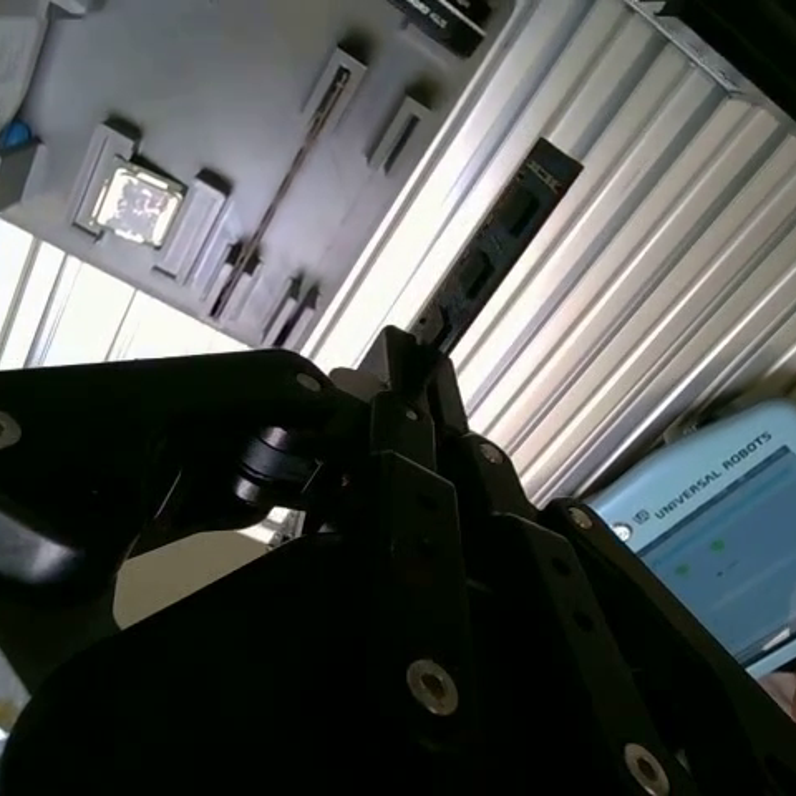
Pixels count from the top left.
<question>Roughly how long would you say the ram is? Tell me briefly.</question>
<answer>Roughly 46 mm.</answer>
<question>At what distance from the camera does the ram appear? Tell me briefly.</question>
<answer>131 mm or so.</answer>
